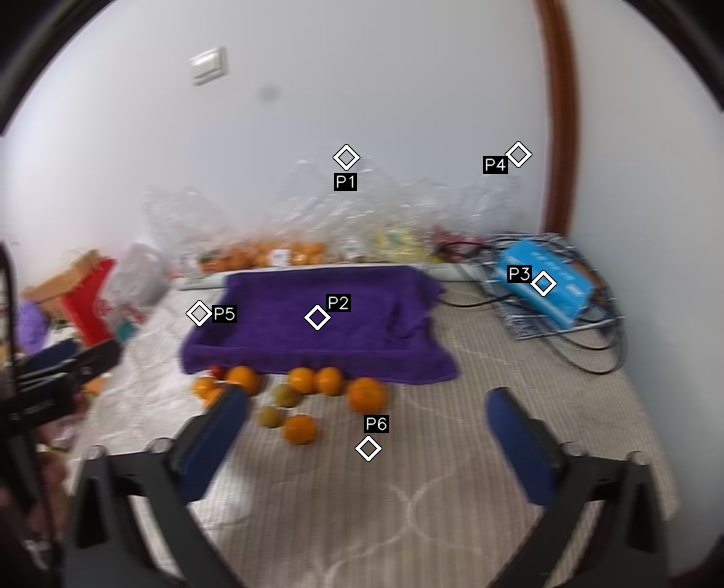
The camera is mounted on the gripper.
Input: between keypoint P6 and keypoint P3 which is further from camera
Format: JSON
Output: {"result": "keypoint P3"}
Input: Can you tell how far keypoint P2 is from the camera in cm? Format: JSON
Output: {"result_cm": 44.0}
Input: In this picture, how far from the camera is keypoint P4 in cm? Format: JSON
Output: {"result_cm": 50.5}
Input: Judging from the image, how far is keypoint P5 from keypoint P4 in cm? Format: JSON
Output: {"result_cm": 77.9}
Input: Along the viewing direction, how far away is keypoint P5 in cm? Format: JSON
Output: {"result_cm": 49.0}
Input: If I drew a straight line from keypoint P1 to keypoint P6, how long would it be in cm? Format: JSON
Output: {"result_cm": 54.2}
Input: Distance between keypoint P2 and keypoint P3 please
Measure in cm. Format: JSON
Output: {"result_cm": 35.5}
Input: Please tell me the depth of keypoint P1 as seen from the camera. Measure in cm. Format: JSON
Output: {"result_cm": 53.5}
